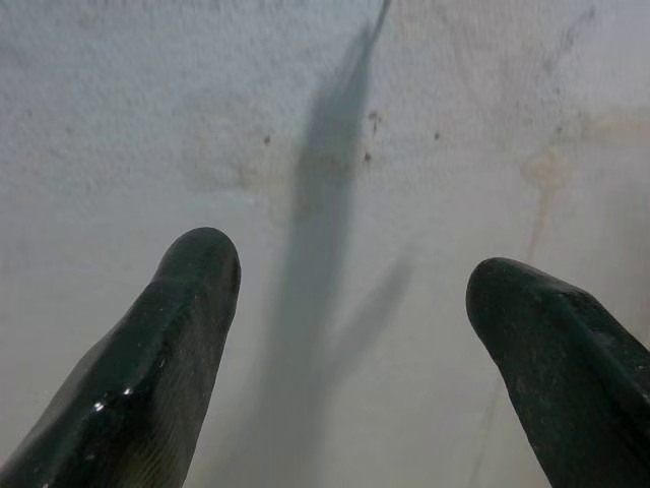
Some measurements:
Give me the depth of the spot at pixel [349, 184].
a) 12 centimeters b) 26 centimeters
Answer: b)
Give me the depth of the spot at pixel [365, 128].
a) 24 centimeters b) 43 centimeters
Answer: a)
Give me the depth of the spot at pixel [164, 282].
a) 8 centimeters b) 4 centimeters
Answer: a)
